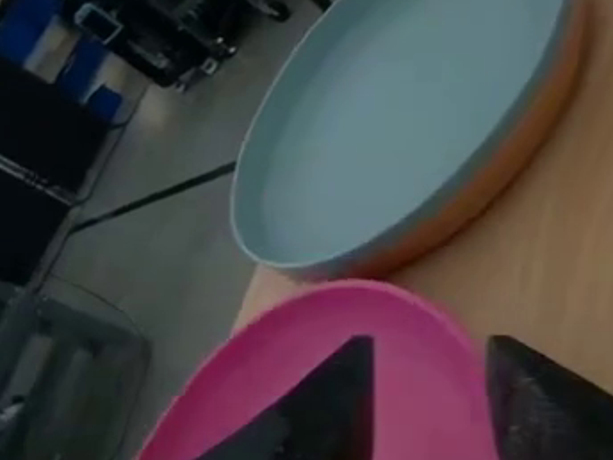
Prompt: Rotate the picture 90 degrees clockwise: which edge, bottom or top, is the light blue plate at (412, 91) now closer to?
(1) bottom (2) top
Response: (1) bottom

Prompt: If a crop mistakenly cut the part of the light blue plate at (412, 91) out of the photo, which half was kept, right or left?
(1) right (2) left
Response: (2) left

